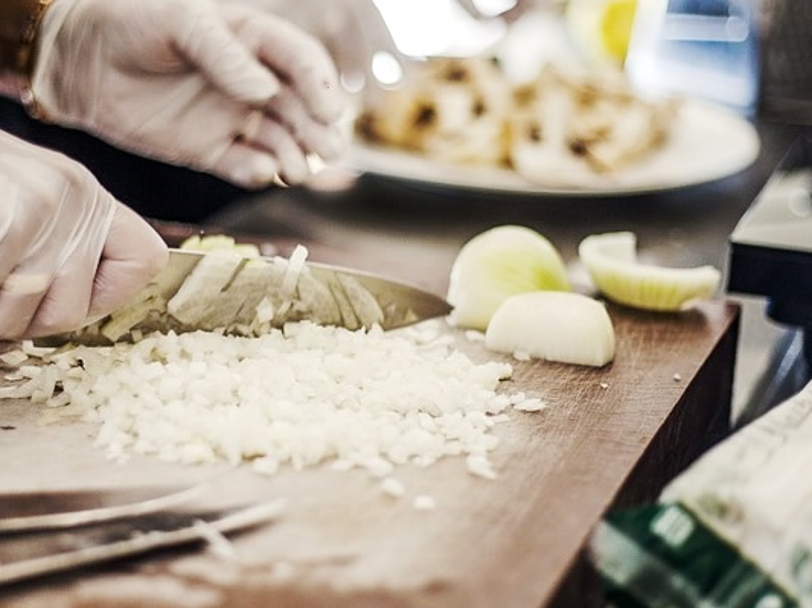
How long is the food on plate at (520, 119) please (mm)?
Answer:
193 mm
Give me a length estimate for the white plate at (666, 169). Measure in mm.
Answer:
257 mm
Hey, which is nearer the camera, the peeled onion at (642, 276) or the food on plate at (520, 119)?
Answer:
The peeled onion
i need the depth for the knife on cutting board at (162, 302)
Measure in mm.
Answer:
815 mm
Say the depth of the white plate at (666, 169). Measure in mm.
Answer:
1149 mm
